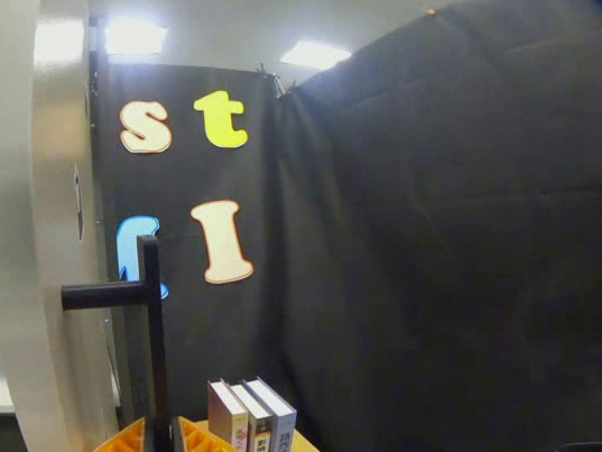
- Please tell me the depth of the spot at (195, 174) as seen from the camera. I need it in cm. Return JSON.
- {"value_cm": 123.7}
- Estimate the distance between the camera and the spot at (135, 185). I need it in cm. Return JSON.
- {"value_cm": 112.2}
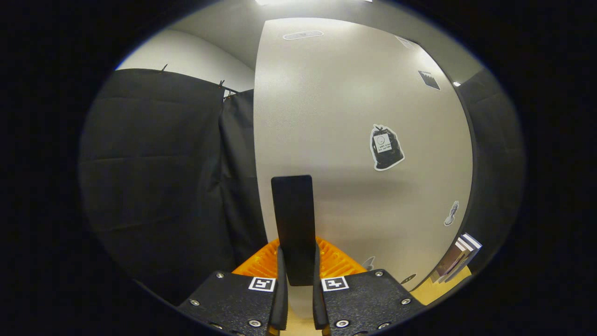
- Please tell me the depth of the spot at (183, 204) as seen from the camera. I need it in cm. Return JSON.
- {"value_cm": 70.6}
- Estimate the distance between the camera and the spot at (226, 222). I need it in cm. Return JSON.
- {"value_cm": 92.3}
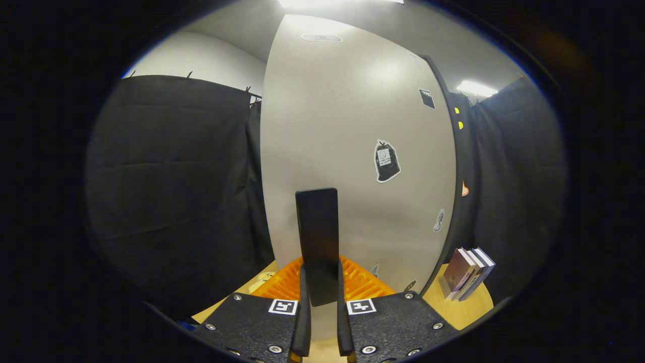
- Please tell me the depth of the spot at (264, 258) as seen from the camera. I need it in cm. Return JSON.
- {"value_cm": 103.6}
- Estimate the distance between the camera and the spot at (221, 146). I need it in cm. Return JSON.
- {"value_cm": 92.9}
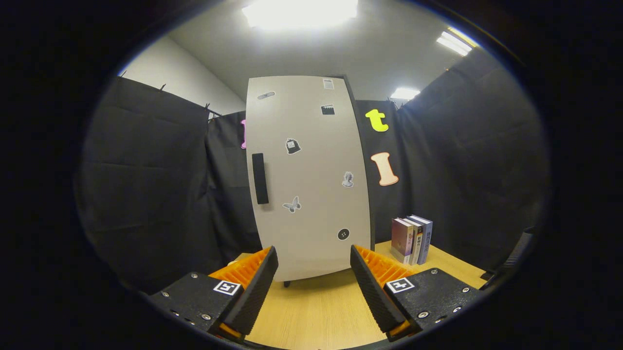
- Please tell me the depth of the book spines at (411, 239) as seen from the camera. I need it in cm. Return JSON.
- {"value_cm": 53.2}
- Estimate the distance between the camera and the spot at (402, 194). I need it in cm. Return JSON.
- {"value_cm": 116.0}
